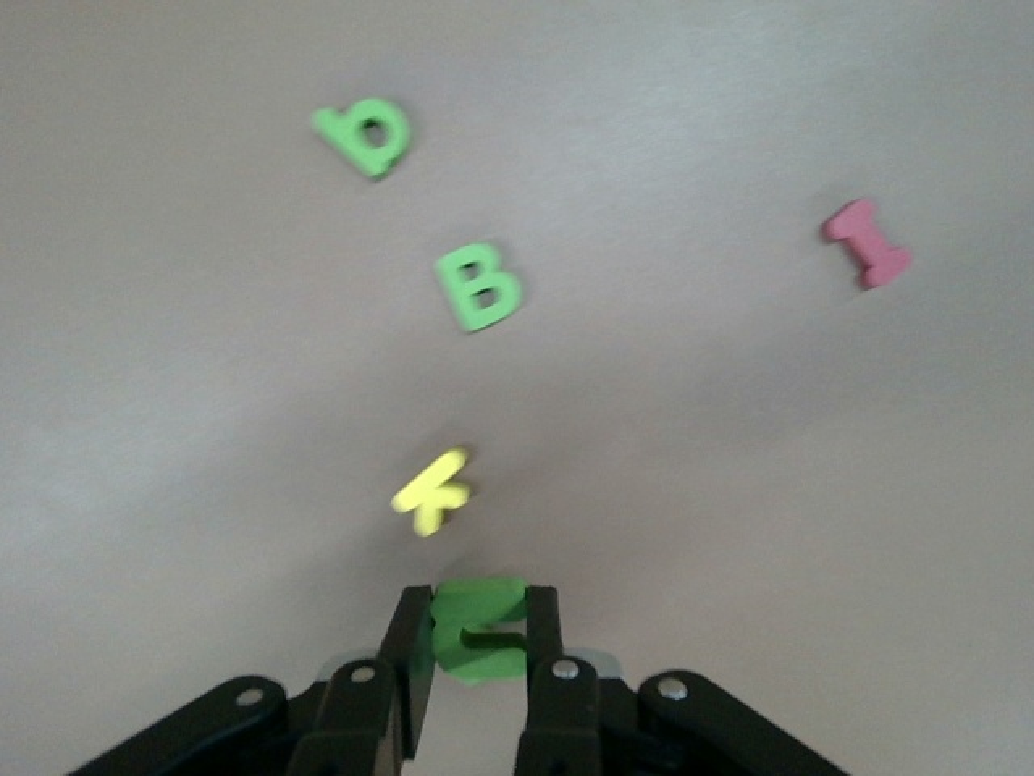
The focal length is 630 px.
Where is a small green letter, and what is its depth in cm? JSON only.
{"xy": [475, 314], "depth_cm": 24.2}
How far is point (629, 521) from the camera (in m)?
0.26
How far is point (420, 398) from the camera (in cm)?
25.6
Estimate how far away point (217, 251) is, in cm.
24.9
